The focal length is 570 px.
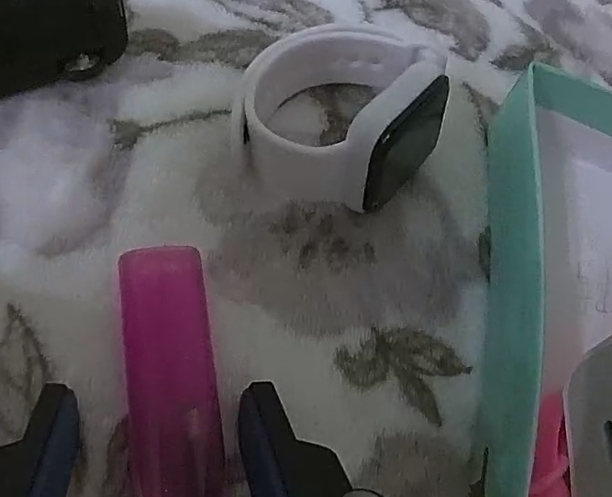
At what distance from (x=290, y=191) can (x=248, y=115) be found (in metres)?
0.02

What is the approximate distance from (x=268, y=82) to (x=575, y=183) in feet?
0.34

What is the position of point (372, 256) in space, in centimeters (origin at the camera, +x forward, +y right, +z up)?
(14.7, 1.8, -0.2)

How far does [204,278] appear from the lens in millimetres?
135

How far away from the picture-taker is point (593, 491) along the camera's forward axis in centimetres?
10.1

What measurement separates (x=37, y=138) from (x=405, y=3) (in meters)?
0.13

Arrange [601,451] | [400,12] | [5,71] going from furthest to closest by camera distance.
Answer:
[400,12]
[5,71]
[601,451]

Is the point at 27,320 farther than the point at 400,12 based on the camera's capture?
No

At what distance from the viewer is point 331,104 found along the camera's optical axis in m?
0.16

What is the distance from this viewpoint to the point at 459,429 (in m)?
0.13

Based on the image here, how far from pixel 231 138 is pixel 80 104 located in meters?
0.04

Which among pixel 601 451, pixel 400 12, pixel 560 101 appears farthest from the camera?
pixel 400 12

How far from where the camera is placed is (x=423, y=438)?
13.1cm

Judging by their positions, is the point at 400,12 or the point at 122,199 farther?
the point at 400,12

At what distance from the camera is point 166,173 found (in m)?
0.14

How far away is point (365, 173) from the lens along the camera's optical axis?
0.438 feet

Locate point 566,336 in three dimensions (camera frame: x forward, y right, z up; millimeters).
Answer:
(149, 76, -24)

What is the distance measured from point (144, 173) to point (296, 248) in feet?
0.14

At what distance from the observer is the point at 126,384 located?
12.1 cm

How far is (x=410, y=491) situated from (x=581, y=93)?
12.1cm

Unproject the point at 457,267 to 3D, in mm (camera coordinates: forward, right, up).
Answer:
(152, 42, -5)

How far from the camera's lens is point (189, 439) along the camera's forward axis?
11.1 cm

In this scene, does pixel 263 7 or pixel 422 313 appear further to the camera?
pixel 263 7
